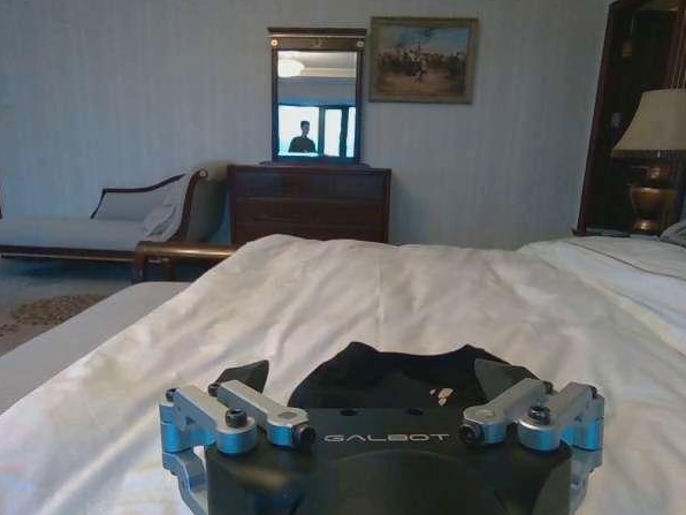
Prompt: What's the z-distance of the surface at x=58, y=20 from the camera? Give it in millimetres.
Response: About 3483 mm.

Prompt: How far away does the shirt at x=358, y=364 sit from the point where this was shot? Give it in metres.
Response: About 0.644 m.

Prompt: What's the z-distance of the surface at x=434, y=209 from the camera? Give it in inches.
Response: About 143.4 in.

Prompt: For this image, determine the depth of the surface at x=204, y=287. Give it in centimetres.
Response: About 105.5 cm.

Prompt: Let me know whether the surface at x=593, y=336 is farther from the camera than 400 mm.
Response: Yes.

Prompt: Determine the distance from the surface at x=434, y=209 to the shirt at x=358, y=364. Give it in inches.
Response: About 123.2 in.

